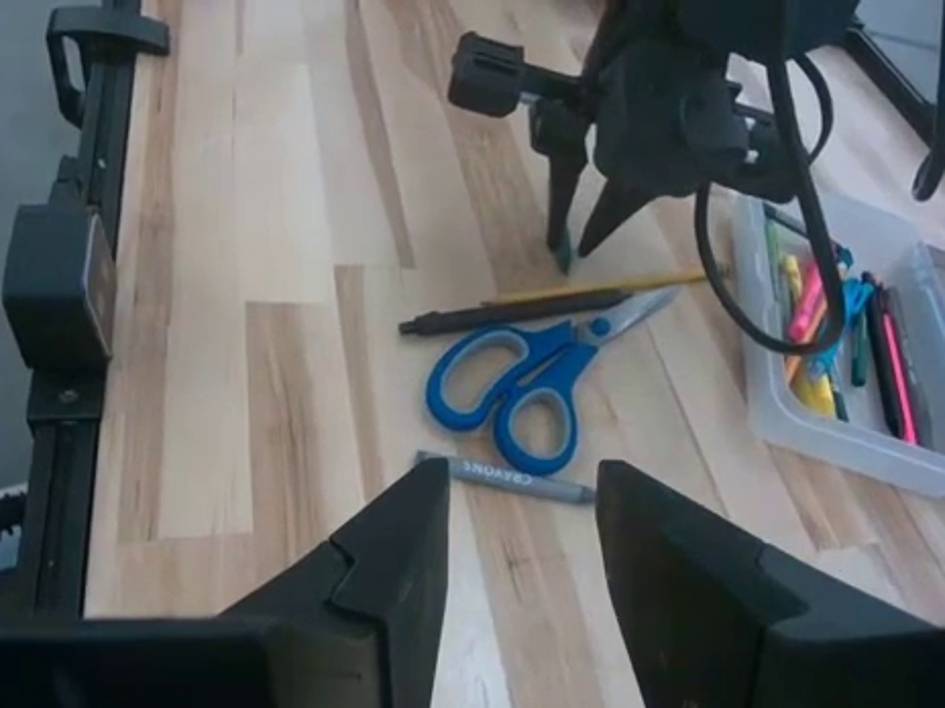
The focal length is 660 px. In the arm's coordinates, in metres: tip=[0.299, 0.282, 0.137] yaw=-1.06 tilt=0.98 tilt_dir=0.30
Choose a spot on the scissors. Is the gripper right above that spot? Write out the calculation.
Scissors: pixel (557, 348)
Where the gripper would land: (356, 655)
Error right in the image: about 0.088 m
Error up in the image: about 0.150 m
Image right, in the arm's axes = (cos(yaw), sin(yaw)) = (cos(-1.06), sin(-1.06)) = (0.489, -0.872)
Image up, in the arm's axes = (-sin(yaw), cos(yaw)) = (0.872, 0.489)
Move = error right * image right + error up * image up = 0.088 * (0.489, -0.872) + 0.150 * (0.872, 0.489) = (0.174, -0.003) m
New position = tip + move = (0.299, 0.282) + (0.174, -0.003) = (0.473, 0.279) m
Length of the move = sqrt(0.174^2 + (-0.003)^2) = 0.174 m
Lined up (within 0.02 m)? 0.174 >= 0.02, so no
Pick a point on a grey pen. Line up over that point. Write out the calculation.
Grey pen: pixel (471, 470)
Where the gripper would land: (356, 655)
Error right in the image: about 0.043 m
Error up in the image: about 0.078 m
Image right, in the arm's axes = (cos(yaw), sin(yaw)) = (cos(-1.06), sin(-1.06)) = (0.489, -0.872)
Image up, in the arm's axes = (-sin(yaw), cos(yaw)) = (0.872, 0.489)
Move = error right * image right + error up * image up = 0.043 * (0.489, -0.872) + 0.078 * (0.872, 0.489) = (0.089, 0.001) m
New position = tip + move = (0.299, 0.282) + (0.089, 0.001) = (0.388, 0.283) m
Length of the move = sqrt(0.089^2 + 0.001^2) = 0.089 m
Lined up to begin with (within 0.02 m)? 0.089 >= 0.02, so no
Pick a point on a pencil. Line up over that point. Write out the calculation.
Pencil: pixel (644, 283)
Where the gripper would land: (356, 655)
Error right in the image: about 0.156 m
Error up in the image: about 0.221 m
Image right, in the arm's axes = (cos(yaw), sin(yaw)) = (cos(-1.06), sin(-1.06)) = (0.489, -0.872)
Image up, in the arm's axes = (-sin(yaw), cos(yaw)) = (0.872, 0.489)
Move = error right * image right + error up * image up = 0.156 * (0.489, -0.872) + 0.221 * (0.872, 0.489) = (0.269, -0.028) m
New position = tip + move = (0.299, 0.282) + (0.269, -0.028) = (0.568, 0.254) m
Length of the move = sqrt(0.269^2 + (-0.028)^2) = 0.270 m
Lined up to begin with (within 0.02 m)? 0.270 >= 0.02, so no
